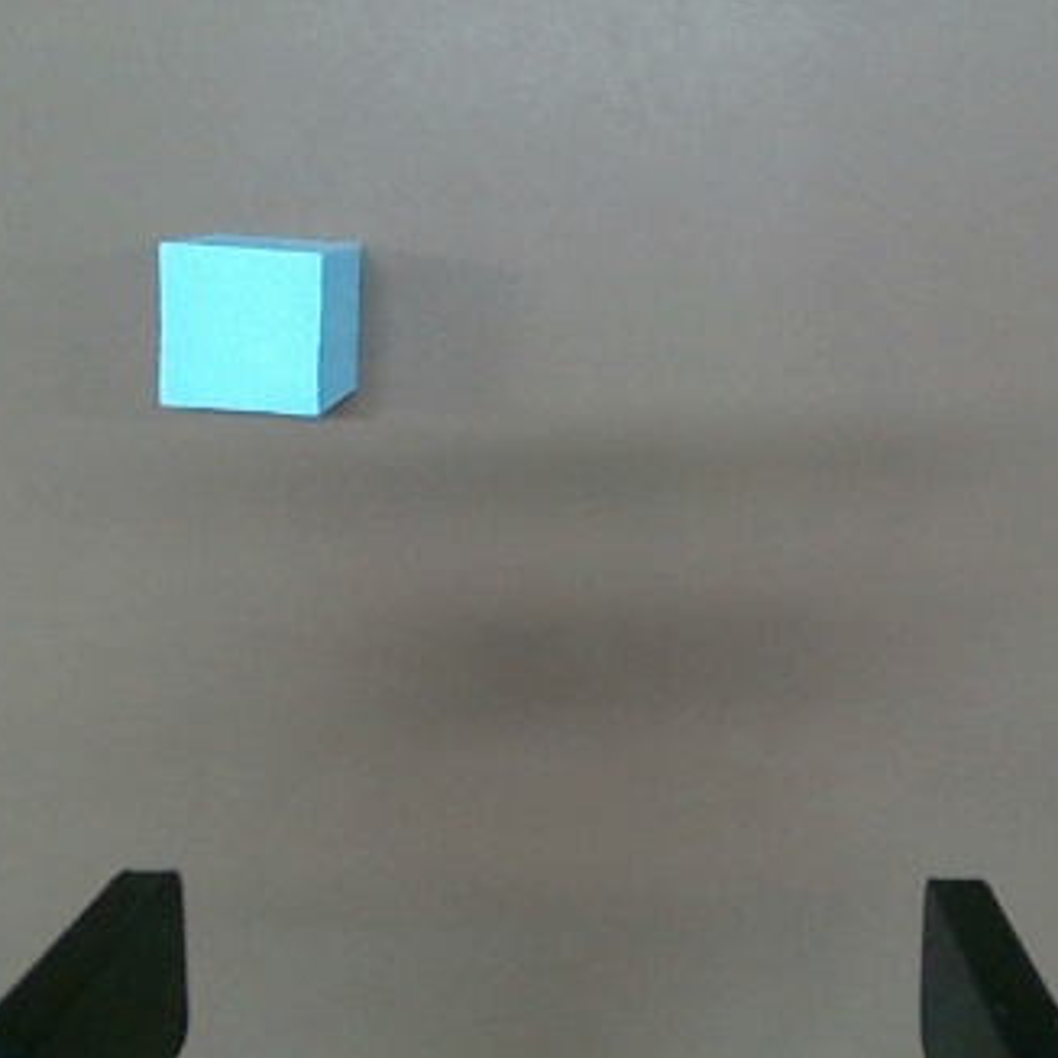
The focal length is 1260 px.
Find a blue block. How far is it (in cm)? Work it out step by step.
Location: (257, 308)
Edges: (163, 326), (357, 326)
Span in the image = 357 - 163 = 194 px
Real span: about 7.2 cm
Distance from the camera = focal length * real span / span in the image = 1260 * 7.2 / 194 = 46.8 cm
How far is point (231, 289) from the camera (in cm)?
45.3
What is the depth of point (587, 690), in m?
0.55
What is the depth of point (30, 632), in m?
0.54
